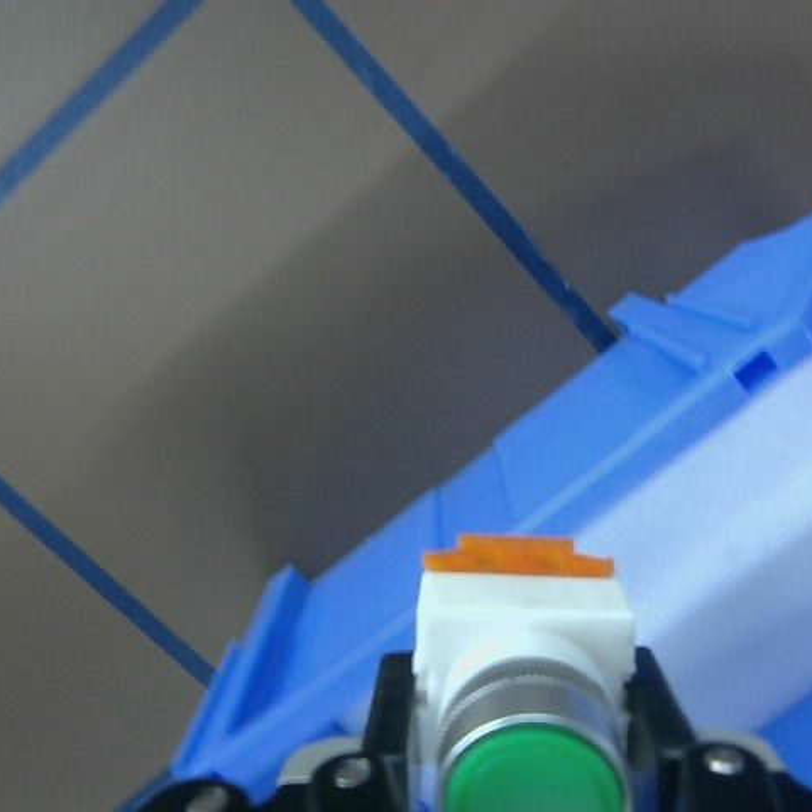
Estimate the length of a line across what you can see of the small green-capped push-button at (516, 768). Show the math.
Real size ≈ 2.6 cm
Edge pixels: (452, 768), (613, 768)
Size in pixels = 613 - 452 = 161 px
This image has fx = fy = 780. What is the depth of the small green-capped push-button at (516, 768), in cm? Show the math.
Distance = focal length * real size / size in pixels = 780 * 2.6 / 161 = 12.6 cm
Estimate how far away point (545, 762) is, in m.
0.12
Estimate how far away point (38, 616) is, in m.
0.36
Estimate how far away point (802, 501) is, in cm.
31.3
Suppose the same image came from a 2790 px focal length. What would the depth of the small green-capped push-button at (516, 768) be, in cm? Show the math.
Distance = focal length * real size / size in pixels = 2790 * 2.6 / 161 = 45.1 cm
